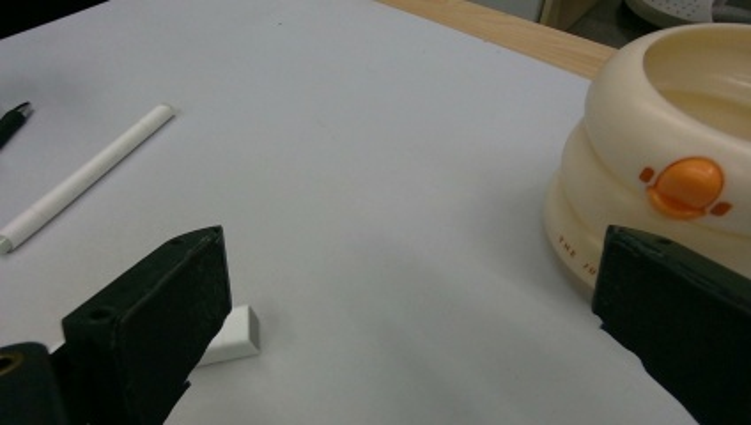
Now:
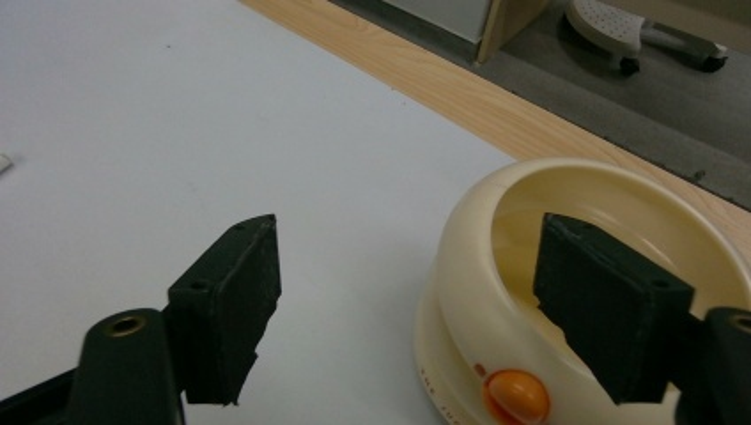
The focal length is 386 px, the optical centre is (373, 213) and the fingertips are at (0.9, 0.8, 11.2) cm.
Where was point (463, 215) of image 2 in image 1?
[605, 79]
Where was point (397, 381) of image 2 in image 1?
[529, 259]
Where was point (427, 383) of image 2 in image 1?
[567, 248]
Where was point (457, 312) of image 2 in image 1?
[614, 144]
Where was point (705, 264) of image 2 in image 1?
out of view
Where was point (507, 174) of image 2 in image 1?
[633, 45]
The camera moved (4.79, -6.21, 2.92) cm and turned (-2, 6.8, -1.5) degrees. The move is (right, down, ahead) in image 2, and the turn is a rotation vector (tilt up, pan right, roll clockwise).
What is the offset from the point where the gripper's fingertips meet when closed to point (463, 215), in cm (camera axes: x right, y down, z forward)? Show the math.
In image 1: (605, 79)
Lens distortion: small
Corrected for the turn = (605, 79) rotated by (2, -6.8, 1.5) degrees = (552, 78)
Disparity in y = 78 - 215 = -137 px
Pixels from centre = 78 - 213 = -135 px
Depth = (focal length · move down - pixels from centre · move ahead) / disparity = (386 · (-6.21) - (-135) · 2.92) / (-137) = (-2397.06 - (-394.2)) / (-137) = -2002.86 / (-137) = 14.6 cm
Right of the camera = (x - centre x) · depth / focal length = (463 - 373) · 14.6 / 386 = 3.4 cm
Down from the camera = (y - centre y) · depth / focal length = (215 - 213) · 14.6 / 386 = 0.1 cm
Offset = (right, down, depth) - fingertips = (3.4, 0.1, 14.6) - (0.9, 0.8, 11.2) = (2.5, -0.7, 3.4) cm
Between the fingers? no
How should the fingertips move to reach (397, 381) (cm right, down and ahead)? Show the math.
In image 1: (529, 259)
Lens distortion: small
Corrected for the turn = (529, 259) rotated by (2, -6.8, 1.5) degrees = (476, 247)
Disparity in y = 247 - 381 = -134 px
Pixels from centre = 247 - 213 = 34 px
Depth = (focal length · move down - pixels from centre · move ahead) / disparity = (386 · (-6.21) - 34 · 2.92) / (-134) = (-2397.06 - 99.28) / (-134) = -2496.34 / (-134) = 18.6 cm
Right of the camera = (x - centre x) · depth / focal length = (397 - 373) · 18.6 / 386 = 1.2 cm
Down from the camera = (y - centre y) · depth / focal length = (381 - 213) · 18.6 / 386 = 8.1 cm
Offset = (right, down, depth) - fingertips = (1.2, 8.1, 18.6) - (0.9, 0.8, 11.2) = (0.3, 7.3, 7.4) cm
Between the fingers? no
